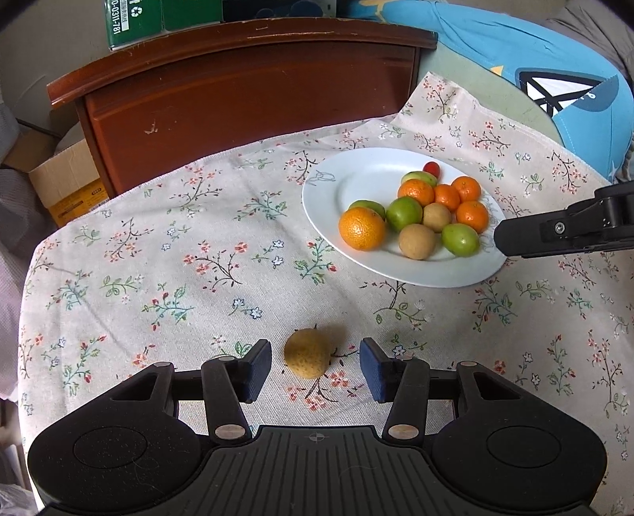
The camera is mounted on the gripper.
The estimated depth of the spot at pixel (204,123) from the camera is 280 millimetres.
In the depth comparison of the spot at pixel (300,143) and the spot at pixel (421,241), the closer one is the spot at pixel (421,241).
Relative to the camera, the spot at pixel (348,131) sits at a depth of 379 millimetres.
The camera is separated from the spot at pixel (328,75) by 307 millimetres.
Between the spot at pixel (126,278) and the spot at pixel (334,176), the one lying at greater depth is the spot at pixel (334,176).
